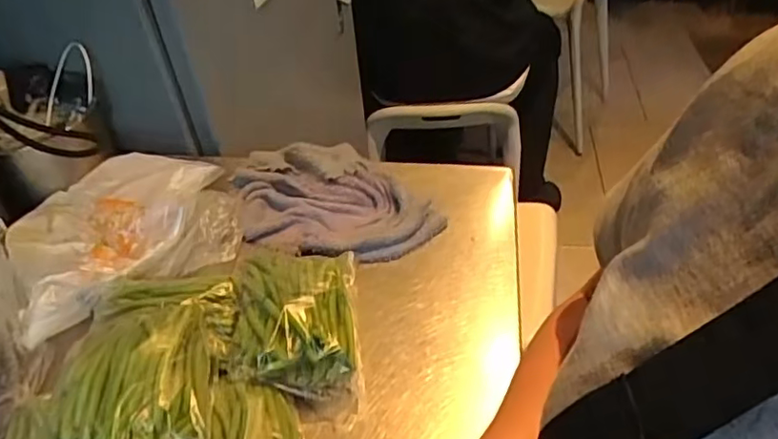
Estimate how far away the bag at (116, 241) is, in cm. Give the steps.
Edge pixels: (13, 267), (223, 173)
Physical size ≈ 22.1 cm
Size in the image = √((223 − 13)² + (267 − 173)²) = 230 px
Focal length ≈ 590 px
Depth = focal length × physical size ÷ size in the image = 590 × 22.1 ÷ 230 = 56.7 cm
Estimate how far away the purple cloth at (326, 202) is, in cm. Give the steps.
Edge pixels: (232, 185), (446, 217)
Physical size ≈ 22.9 cm
Size in the image = √((446 − 232)² + (217 − 185)²) = 216 px
Depth = focal length × physical size ÷ size in the image = 590 × 22.9 ÷ 216 = 62.6 cm
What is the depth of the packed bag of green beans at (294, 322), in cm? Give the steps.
Edge pixels: (314, 255), (314, 413)
Physical size ≈ 13.1 cm
Size in the image = 413 − 255 = 158 px
Depth = focal length × physical size ÷ size in the image = 590 × 13.1 ÷ 158 = 48.9 cm
